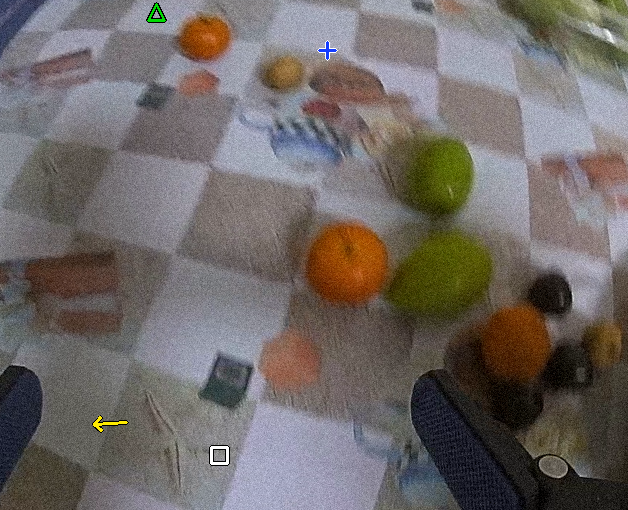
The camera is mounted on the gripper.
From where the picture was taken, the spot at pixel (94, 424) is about nineteen centimetres away.
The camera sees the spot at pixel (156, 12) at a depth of thirty-three centimetres.
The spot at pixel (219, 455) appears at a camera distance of nineteen centimetres.
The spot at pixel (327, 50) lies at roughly thirty-one centimetres from the camera.
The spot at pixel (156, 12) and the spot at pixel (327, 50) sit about sixteen centimetres from each other.
